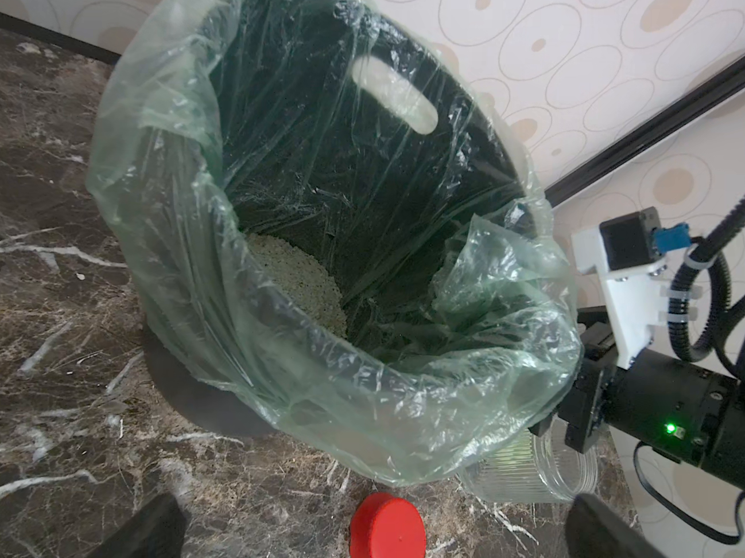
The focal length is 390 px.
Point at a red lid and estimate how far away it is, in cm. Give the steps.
Location: (387, 523)
Opposite edges: (350, 539), (425, 539)
Span in the image = 425 - 350 = 75 px
True span ≈ 7.1 cm
Depth = focal length × true span / span in the image = 390 × 7.1 / 75 = 36.9 cm
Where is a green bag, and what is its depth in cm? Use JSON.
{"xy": [287, 122], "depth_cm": 25.6}
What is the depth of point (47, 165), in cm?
32.4
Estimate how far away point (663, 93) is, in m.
0.633
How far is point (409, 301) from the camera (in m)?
0.306
